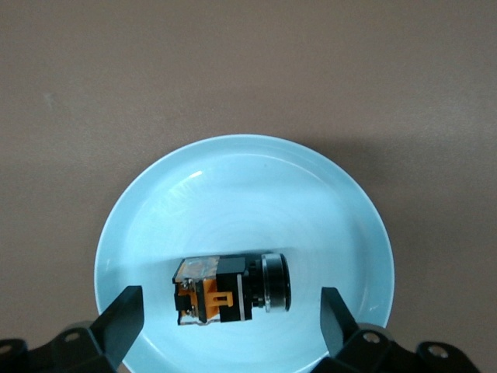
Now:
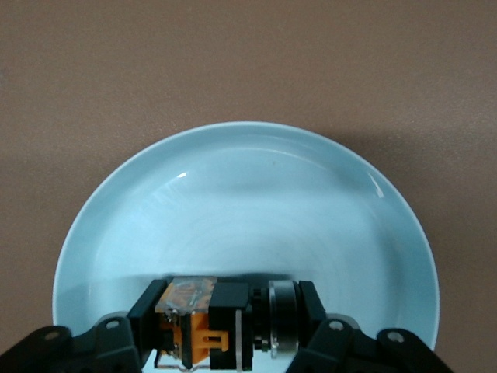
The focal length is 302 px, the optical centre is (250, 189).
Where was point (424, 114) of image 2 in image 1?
[384, 126]
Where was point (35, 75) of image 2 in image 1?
[77, 98]
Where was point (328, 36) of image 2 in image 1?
[307, 65]
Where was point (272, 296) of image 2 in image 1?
[264, 265]
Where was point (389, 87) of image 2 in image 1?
[356, 105]
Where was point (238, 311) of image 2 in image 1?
[239, 275]
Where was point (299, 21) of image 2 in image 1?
[284, 54]
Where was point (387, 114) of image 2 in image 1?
[355, 126]
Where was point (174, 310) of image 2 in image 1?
[189, 279]
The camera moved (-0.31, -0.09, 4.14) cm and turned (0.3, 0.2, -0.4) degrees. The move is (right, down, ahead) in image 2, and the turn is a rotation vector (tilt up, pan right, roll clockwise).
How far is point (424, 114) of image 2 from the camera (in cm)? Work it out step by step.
In image 1: (384, 126)
Lens distortion: small
Without the rotation = (384, 126) rotated by (-0.3, -0.2, 0.4) degrees = (383, 129)
Parallax in x = 383 - 424 = -41 px
Pixels from centre = 383 - 250 = 133 px
Depth = (focal length * move right - pixels from centre * move ahead) / parallax = (302 * (-0.31) - 133 * 4.14) / (-41) = (-93.62 - 550.62) / (-41) = -644.24 / (-41) = 15.7 cm
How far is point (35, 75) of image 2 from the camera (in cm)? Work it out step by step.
In image 1: (77, 98)
Lens distortion: small
Without the rotation = (77, 98) rotated by (-0.3, -0.2, 0.4) degrees = (77, 98)
Parallax in x = 77 - 35 = 42 px
Pixels from centre = 77 - 250 = -173 px
Depth = (focal length * move right - pixels from centre * move ahead) / parallax = (302 * (-0.31) - (-173) * 4.14) / 42 = (-93.62 - (-716.22)) / 42 = 622.6 / 42 = 14.8 cm
